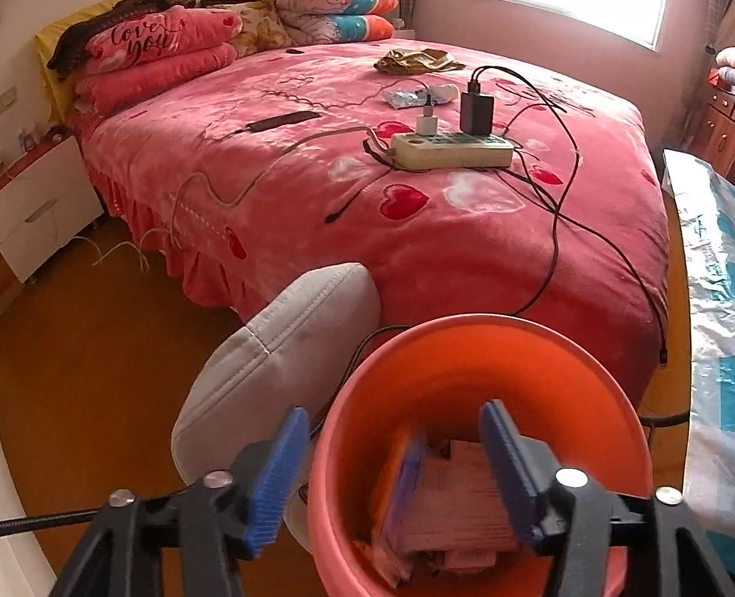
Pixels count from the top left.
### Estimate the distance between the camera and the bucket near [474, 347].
About 23.8 centimetres

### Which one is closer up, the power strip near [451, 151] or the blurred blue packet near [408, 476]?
The blurred blue packet

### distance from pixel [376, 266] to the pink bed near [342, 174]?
About 13.9 centimetres

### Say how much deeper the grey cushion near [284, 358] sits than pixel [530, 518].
About 20.7 centimetres

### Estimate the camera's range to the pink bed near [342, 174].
About 41.9 centimetres

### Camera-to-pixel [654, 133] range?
About 171.8 centimetres

